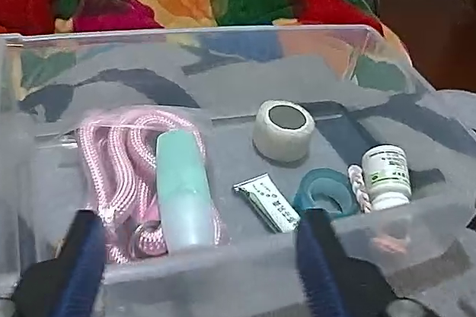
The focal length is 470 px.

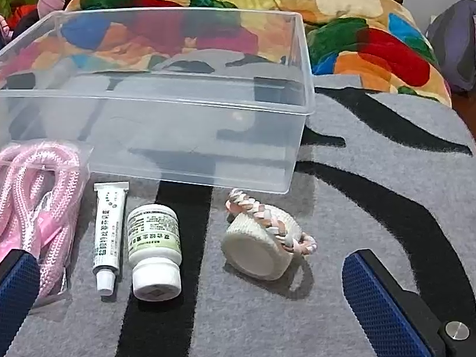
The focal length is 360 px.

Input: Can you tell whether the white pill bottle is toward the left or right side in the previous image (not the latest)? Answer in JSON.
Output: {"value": "right"}
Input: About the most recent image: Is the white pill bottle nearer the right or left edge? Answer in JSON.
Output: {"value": "left"}
